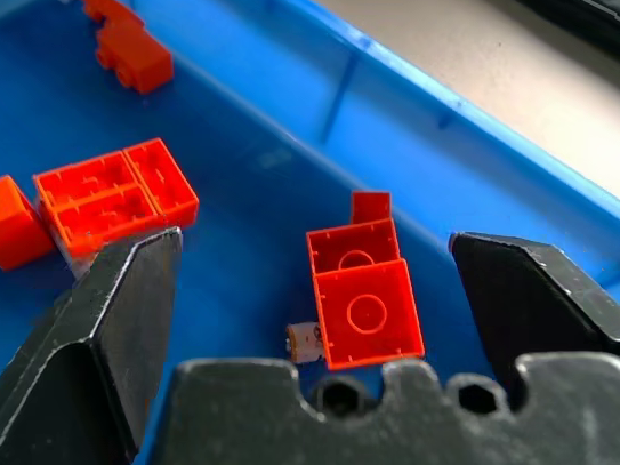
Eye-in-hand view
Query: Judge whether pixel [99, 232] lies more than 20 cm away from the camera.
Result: No
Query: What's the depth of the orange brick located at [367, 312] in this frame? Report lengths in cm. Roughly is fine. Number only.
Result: 15
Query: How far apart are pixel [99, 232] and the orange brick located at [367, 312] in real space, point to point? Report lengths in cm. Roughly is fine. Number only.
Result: 10
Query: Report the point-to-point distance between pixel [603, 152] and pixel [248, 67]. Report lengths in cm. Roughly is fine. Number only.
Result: 20
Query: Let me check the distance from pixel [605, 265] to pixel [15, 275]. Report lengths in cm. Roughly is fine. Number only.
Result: 22
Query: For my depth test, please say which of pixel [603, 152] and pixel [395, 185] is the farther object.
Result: pixel [603, 152]
